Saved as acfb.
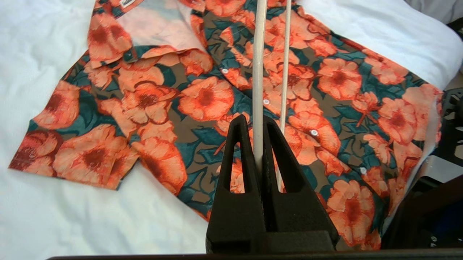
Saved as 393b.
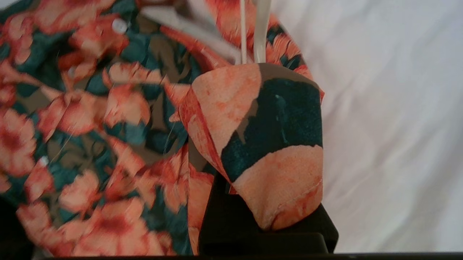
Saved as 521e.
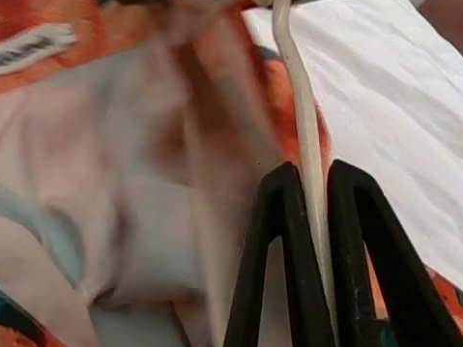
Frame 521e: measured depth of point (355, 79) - 50.6 centimeters
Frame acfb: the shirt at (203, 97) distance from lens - 44.0 centimeters
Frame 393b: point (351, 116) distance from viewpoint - 22.6 centimeters
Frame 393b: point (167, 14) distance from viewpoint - 21.2 centimeters
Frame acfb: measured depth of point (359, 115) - 46.3 centimeters
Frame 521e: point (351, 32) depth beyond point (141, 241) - 29.3 centimeters
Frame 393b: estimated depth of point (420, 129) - 21.0 centimeters
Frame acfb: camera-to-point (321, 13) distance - 56.6 centimeters
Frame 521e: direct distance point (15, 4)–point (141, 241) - 14.7 centimeters
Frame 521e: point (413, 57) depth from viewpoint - 59.3 centimeters
